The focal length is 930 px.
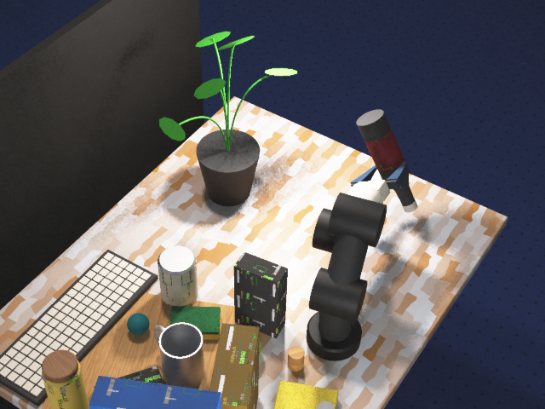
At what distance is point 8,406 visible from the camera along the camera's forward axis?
2.218 m

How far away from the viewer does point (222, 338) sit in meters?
1.543

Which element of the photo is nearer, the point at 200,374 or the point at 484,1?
the point at 200,374

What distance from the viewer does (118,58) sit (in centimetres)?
201.8

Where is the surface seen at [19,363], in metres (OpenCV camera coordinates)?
(-0.472, 0.296, 1.736)

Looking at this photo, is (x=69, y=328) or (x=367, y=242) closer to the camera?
(x=367, y=242)

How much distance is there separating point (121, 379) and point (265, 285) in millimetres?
397

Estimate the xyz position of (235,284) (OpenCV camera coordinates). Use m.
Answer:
(-0.069, 0.149, 1.742)

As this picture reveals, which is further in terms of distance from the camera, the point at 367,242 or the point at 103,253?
the point at 103,253

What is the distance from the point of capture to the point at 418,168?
322.0 cm

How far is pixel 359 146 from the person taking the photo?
3291 millimetres

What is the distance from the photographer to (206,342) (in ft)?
5.881

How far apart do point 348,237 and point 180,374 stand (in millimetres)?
390

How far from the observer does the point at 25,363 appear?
1.732m

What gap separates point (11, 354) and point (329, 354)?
0.597 metres

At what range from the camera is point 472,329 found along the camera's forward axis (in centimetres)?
274.4

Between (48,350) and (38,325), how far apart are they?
0.208ft
